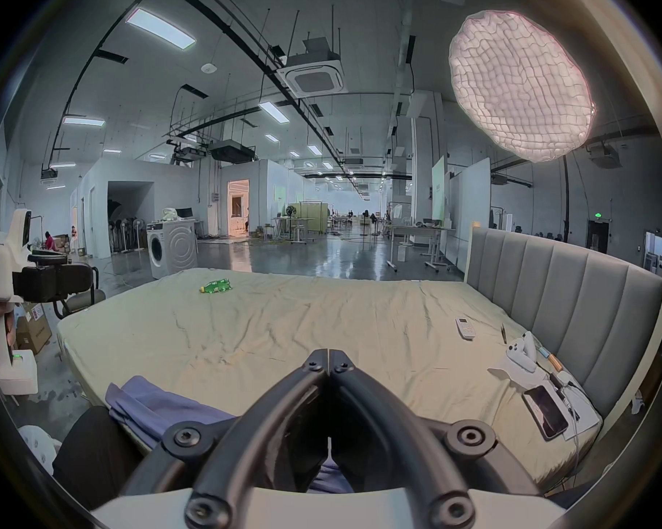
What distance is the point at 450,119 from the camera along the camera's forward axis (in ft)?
16.50

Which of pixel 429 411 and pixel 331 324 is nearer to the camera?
pixel 429 411

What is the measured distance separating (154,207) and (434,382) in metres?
8.06

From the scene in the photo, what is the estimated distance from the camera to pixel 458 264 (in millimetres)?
3231

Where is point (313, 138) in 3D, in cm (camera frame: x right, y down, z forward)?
(-66.9, -473.4, 681.6)

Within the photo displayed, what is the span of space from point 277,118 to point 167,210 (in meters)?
3.58

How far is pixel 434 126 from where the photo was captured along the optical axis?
484.0 cm

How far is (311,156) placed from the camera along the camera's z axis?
7187 millimetres

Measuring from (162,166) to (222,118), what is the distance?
3.11m

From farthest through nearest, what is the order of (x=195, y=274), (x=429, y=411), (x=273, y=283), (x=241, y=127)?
1. (x=241, y=127)
2. (x=195, y=274)
3. (x=273, y=283)
4. (x=429, y=411)

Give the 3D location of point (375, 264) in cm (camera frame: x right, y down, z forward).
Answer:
(82.7, 0.0, 377.7)

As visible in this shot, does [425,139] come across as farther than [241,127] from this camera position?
No

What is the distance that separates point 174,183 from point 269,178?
3682mm

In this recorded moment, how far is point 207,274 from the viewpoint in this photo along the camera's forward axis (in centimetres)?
124.7

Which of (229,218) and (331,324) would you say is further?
(229,218)

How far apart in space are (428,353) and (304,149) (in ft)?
26.68

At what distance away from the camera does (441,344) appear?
55.5 cm

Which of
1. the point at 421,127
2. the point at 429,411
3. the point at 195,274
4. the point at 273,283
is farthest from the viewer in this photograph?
the point at 421,127

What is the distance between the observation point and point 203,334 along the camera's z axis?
1.876 ft

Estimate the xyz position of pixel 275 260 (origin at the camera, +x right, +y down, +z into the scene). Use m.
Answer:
(-1.103, -0.072, 3.989)

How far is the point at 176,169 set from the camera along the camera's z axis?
5.70 m

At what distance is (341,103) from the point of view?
18.488ft

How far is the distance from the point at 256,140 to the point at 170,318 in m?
8.24
